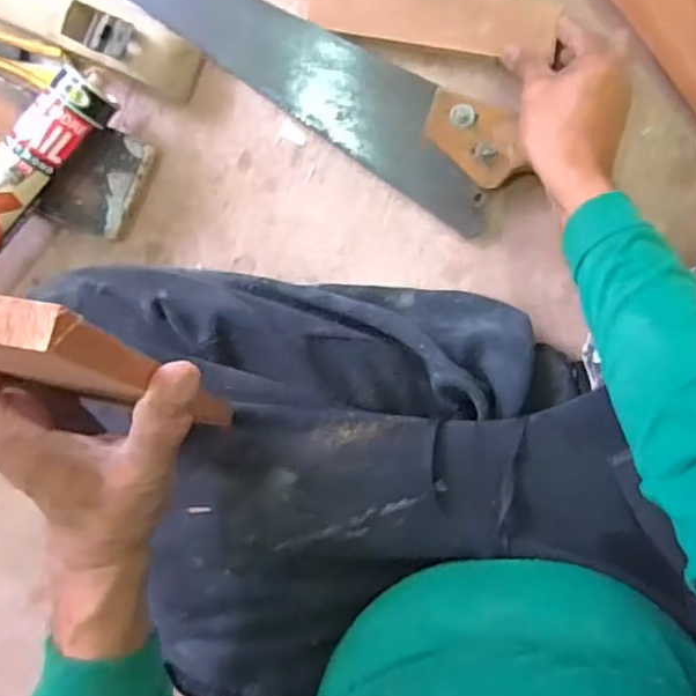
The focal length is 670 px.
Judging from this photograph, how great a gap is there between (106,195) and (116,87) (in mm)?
88

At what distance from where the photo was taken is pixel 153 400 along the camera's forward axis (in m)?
0.305

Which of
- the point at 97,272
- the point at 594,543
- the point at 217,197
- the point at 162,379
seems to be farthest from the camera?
the point at 217,197

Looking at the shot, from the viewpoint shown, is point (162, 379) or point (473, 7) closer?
point (162, 379)

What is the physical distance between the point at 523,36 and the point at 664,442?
1.107 feet

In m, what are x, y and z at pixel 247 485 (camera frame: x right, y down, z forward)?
(-0.061, 0.087, 0.452)

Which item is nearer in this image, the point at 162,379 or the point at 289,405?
the point at 162,379

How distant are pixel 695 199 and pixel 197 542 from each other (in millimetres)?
469

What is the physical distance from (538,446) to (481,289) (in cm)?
16.9

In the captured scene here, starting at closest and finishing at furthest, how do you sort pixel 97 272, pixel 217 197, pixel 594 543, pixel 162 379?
pixel 162 379 → pixel 594 543 → pixel 97 272 → pixel 217 197

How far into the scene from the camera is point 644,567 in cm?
40.3

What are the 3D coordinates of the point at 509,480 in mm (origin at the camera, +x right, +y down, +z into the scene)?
(108, 85, 433)

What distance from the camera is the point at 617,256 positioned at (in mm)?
409

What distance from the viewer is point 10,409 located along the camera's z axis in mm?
320

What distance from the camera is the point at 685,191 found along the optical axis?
53.3 cm

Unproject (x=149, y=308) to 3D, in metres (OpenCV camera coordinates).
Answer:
(-0.128, -0.029, 0.464)

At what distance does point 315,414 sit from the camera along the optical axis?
1.503ft

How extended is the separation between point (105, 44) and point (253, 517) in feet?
1.233

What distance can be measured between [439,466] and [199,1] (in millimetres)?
409

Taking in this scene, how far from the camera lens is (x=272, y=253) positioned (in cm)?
57.0

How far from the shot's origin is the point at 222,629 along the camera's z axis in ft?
1.550

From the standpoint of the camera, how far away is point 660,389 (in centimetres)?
36.6

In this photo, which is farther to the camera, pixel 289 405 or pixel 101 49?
pixel 101 49
